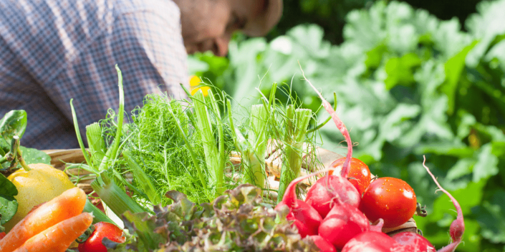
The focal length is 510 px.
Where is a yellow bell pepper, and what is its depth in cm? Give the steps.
Location: (36, 188)
Edge pixels: (5, 223), (60, 170)
Size in the image = sqrt((60 - 5)^2 + (223 - 170)^2) = 76 px
Real size ≈ 7.7 cm
Distance from the camera = focal length * real size / size in the image = 510 * 7.7 / 76 = 51.7 cm
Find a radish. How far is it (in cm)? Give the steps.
Location: (333, 182)
Edge pixels: (300, 66), (326, 215)
Size in the image = sqrt((326 - 300)^2 + (215 - 66)^2) = 151 px
Real size ≈ 13.1 cm
Distance from the camera = focal length * real size / size in the image = 510 * 13.1 / 151 = 44.2 cm
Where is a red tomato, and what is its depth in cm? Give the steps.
Location: (389, 201)
Edge pixels: (361, 200), (416, 203)
Size in the image = sqrt((416 - 361)^2 + (203 - 200)^2) = 55 px
Real size ≈ 5.1 cm
Distance from the camera = focal length * real size / size in the image = 510 * 5.1 / 55 = 47.3 cm
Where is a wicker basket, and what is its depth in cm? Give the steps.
Location: (235, 159)
Edge pixels: (46, 152), (415, 222)
Size in the image = sqrt((415 - 46)^2 + (222 - 152)^2) = 376 px
Real size ≈ 44.0 cm
Distance from the camera = focal length * real size / size in the image = 510 * 44.0 / 376 = 59.7 cm
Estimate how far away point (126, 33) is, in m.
0.728
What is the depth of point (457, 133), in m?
1.144
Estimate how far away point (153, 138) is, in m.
0.546
